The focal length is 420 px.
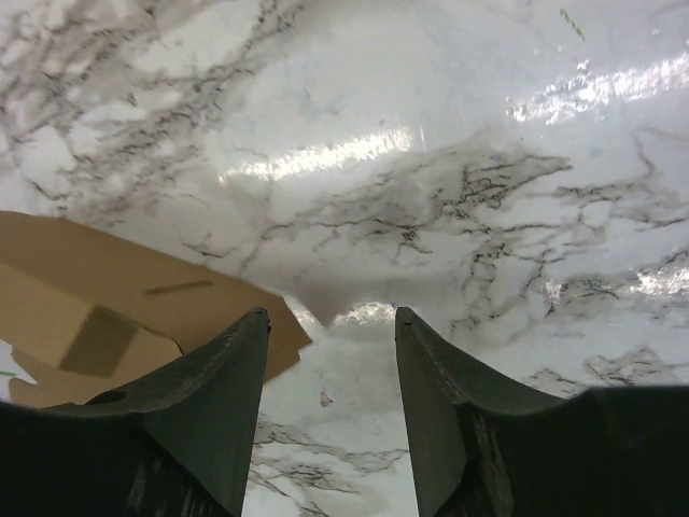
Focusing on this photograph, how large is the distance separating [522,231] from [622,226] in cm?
3.5

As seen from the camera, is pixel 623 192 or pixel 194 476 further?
pixel 623 192

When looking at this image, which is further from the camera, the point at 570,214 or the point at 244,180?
the point at 244,180

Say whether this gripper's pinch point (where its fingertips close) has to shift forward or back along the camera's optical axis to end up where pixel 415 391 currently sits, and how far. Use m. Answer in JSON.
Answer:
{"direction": "back", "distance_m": 0.043}

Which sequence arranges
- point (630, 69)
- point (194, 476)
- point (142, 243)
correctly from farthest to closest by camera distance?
point (142, 243), point (630, 69), point (194, 476)

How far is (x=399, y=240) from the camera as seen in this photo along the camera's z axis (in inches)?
7.27

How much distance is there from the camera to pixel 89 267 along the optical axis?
172 mm

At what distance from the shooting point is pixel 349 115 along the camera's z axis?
181 millimetres

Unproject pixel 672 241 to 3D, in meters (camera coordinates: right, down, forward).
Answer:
(0.118, -0.007, 0.151)

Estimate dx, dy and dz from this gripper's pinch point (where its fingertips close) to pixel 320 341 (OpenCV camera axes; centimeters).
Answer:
(-0.7, 2.0, 6.0)

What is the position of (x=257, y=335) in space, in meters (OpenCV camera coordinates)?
(-0.028, 0.023, 0.131)

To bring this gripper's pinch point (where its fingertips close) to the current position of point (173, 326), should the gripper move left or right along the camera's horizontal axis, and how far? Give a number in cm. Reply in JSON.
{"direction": "left", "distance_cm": 5.3}

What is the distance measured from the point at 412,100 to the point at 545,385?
0.130 m

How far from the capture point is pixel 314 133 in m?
0.187

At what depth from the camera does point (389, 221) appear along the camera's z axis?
0.184m

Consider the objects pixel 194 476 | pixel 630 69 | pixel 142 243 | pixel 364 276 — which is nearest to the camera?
pixel 194 476

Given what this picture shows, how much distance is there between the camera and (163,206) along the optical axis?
22.3 centimetres

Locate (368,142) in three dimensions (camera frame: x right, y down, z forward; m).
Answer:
(0.009, -0.050, 0.180)

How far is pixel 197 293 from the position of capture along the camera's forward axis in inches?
7.15

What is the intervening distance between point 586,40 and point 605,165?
44 mm

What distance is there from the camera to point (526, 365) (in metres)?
0.178

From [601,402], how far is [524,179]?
0.473 ft

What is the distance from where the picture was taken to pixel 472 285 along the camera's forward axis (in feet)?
0.585

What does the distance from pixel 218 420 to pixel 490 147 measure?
13.7 centimetres

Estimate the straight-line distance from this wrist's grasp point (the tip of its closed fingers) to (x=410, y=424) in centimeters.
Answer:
4.8

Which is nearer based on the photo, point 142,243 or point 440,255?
point 440,255

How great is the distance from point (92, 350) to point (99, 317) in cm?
1.2
